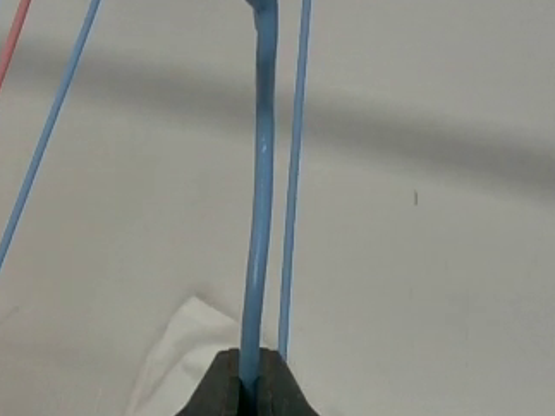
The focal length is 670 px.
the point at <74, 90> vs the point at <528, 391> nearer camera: the point at <528, 391>
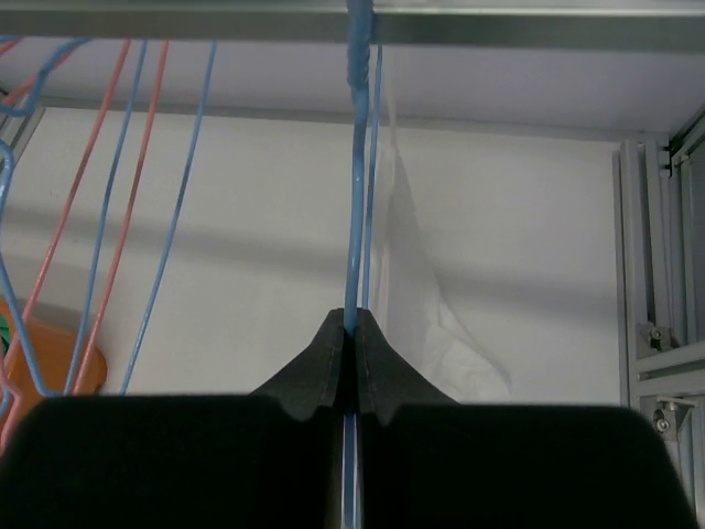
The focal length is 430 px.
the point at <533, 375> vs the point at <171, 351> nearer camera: the point at <533, 375>
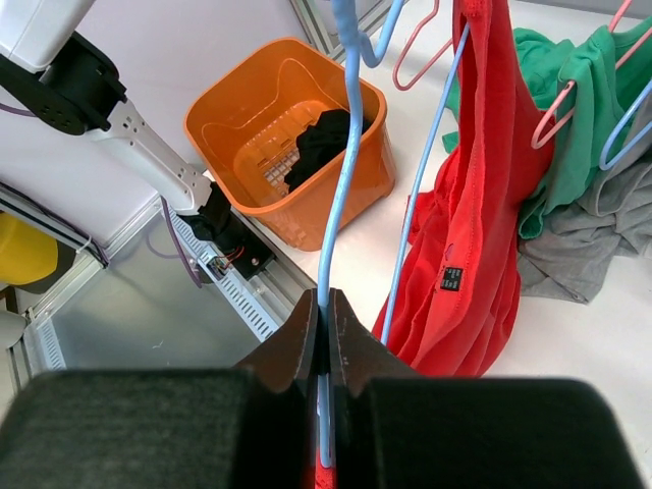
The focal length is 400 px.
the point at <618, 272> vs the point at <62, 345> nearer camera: the point at <618, 272>
